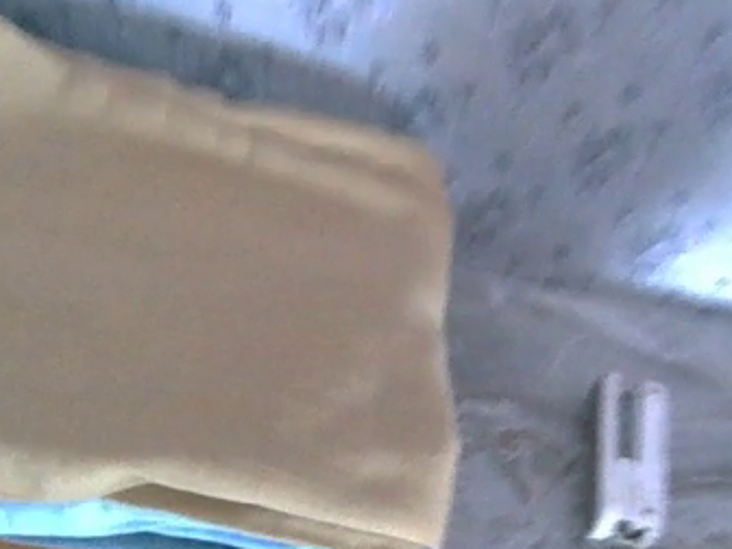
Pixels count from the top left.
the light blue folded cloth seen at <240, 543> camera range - 14 in
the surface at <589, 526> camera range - 18 in
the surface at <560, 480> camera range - 19 in
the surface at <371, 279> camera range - 17 in
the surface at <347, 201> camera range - 18 in
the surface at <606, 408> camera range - 19 in
